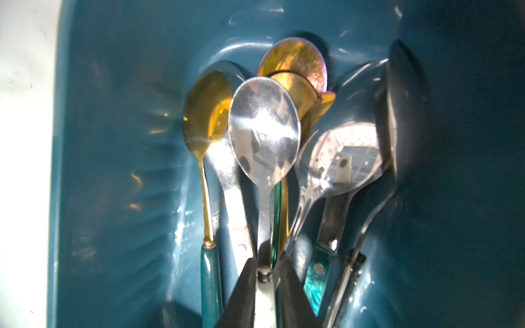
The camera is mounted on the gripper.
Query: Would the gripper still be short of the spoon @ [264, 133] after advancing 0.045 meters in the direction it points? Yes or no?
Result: no
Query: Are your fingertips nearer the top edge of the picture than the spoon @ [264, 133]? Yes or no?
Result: No.
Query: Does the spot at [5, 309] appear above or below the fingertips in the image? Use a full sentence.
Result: The spot at [5, 309] appears below the fingertips in the image.
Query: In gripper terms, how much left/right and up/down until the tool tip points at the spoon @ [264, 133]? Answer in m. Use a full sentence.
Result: You point straight at the spoon @ [264, 133] after moving 0.000 meters right and 0.061 meters up.
